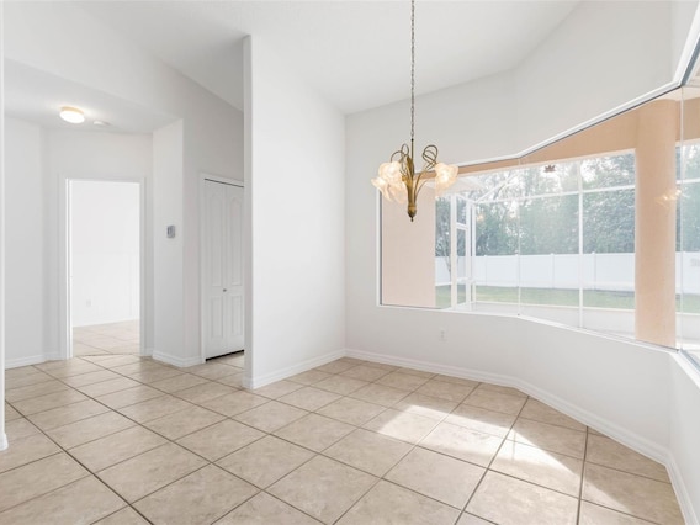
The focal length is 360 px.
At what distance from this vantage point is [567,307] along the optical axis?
123 inches

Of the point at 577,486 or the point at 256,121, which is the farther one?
the point at 256,121

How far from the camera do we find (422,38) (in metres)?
3.32

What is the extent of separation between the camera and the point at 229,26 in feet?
10.7

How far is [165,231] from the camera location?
14.4 ft

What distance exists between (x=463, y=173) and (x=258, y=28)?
2560mm

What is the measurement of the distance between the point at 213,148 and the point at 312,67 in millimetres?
1672

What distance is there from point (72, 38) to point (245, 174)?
77.1 inches

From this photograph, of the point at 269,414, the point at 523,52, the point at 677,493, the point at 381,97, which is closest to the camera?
the point at 677,493

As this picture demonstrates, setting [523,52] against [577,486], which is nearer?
[577,486]

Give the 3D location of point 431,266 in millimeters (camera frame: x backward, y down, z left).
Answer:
(-4434, 53, -1004)

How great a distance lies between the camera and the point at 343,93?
431 centimetres

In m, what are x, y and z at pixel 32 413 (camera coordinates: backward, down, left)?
(-2.85, 1.24, 2.61)

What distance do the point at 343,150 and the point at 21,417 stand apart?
424cm

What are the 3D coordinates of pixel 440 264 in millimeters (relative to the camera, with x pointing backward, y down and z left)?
(-4386, 23, -1098)

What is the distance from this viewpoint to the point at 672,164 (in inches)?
91.4

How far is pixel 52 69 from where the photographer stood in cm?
309

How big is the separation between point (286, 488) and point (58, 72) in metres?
3.92

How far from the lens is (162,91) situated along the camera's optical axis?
3.95 metres

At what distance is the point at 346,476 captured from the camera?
208cm

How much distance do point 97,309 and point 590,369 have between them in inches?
326

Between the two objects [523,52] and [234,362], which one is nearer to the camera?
[523,52]

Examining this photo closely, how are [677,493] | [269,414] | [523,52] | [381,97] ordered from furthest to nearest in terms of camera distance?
1. [381,97]
2. [523,52]
3. [269,414]
4. [677,493]
